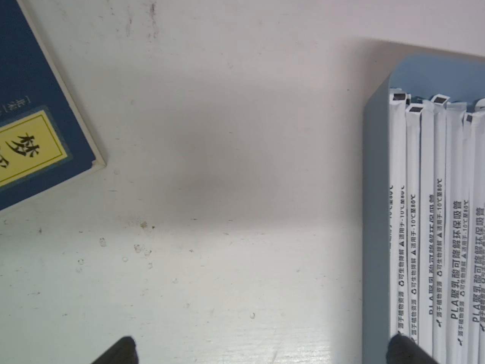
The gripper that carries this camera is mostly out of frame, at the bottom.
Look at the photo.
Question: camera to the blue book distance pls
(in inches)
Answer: 6.0

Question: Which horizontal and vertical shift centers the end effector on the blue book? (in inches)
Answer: left: 6.3, then up: 2.0

